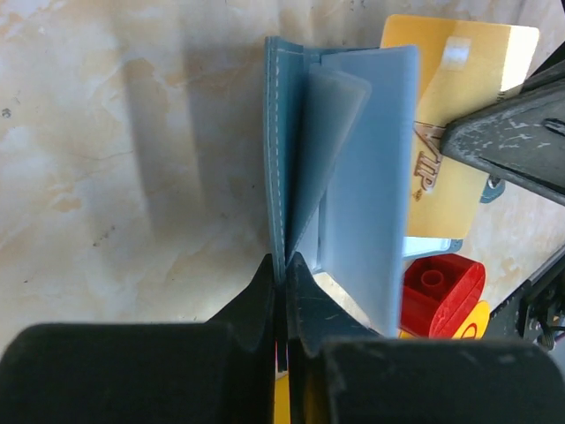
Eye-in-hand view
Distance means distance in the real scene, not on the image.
Operator: Please estimate how far the spot at [122, 276] lies from the spot at [139, 406].
Robot: 113mm.
Operator: closest to cam between the spot at [139, 406] and the spot at [122, 276]?
Robot: The spot at [139, 406].
Operator: Range to the spot at [463, 172]?
Robot: 153mm.
Operator: How much further away from here is the spot at [466, 206] than the spot at [82, 170]?
Robot: 42mm.
